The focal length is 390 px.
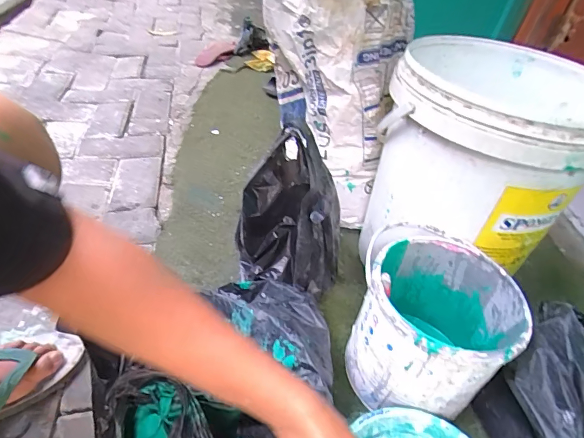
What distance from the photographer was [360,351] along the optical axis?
518mm

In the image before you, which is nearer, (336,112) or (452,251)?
(452,251)

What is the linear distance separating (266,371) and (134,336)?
0.094 meters

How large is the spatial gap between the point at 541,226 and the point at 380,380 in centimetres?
30.4

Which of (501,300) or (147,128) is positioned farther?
(147,128)

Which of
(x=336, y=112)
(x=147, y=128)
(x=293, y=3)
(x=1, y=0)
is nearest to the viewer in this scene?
(x=293, y=3)

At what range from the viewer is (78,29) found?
1.677m

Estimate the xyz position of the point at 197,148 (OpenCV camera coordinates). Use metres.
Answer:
(-0.252, -0.187, 1.041)

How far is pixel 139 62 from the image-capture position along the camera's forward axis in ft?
4.882

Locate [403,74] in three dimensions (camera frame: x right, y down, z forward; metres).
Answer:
(0.153, -0.197, 0.534)

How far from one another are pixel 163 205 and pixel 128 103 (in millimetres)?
525

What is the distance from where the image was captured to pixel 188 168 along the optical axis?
0.957 m

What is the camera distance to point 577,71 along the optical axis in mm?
591

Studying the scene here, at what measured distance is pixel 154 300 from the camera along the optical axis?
0.262 metres

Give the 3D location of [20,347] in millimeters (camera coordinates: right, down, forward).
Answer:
(-373, 177, 536)

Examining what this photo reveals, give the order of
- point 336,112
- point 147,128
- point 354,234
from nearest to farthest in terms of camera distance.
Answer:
point 336,112 → point 354,234 → point 147,128

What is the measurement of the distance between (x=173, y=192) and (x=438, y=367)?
26.08 inches

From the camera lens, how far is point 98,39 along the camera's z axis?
1.582 m

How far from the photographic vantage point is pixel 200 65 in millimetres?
1542

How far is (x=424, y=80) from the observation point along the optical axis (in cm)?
49.3

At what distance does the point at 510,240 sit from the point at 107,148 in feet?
3.028

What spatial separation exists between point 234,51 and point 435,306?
4.393 ft

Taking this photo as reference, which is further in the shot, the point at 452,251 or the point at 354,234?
the point at 354,234
